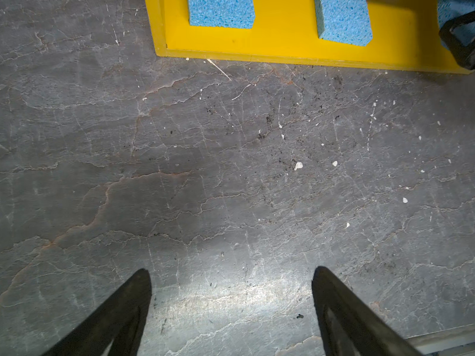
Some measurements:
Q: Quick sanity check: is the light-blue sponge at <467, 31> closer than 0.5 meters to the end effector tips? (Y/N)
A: Y
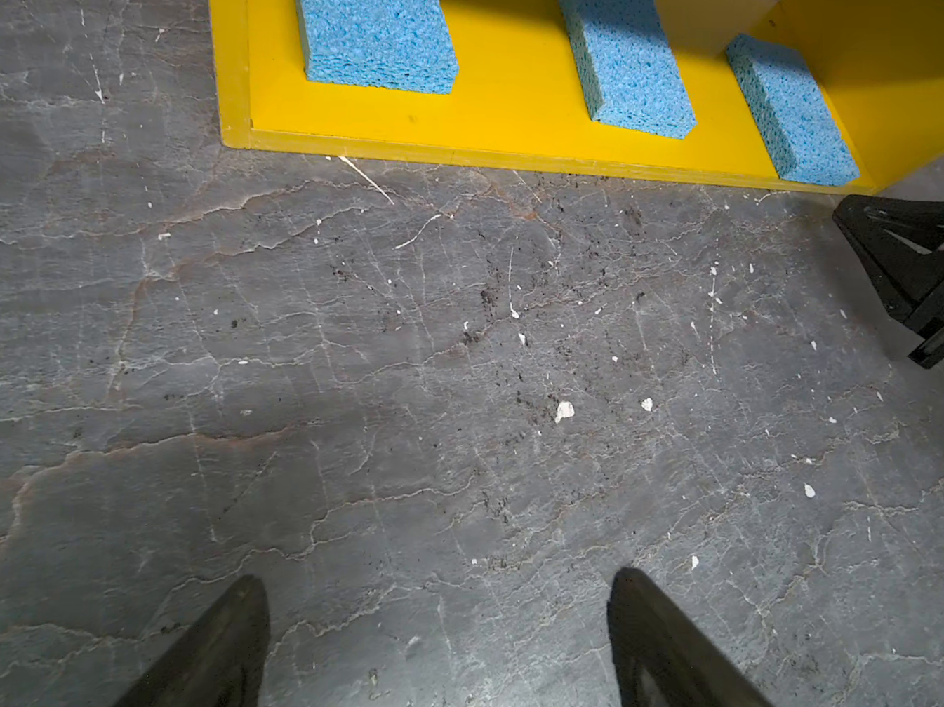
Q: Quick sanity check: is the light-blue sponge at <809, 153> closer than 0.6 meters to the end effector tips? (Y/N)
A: Y
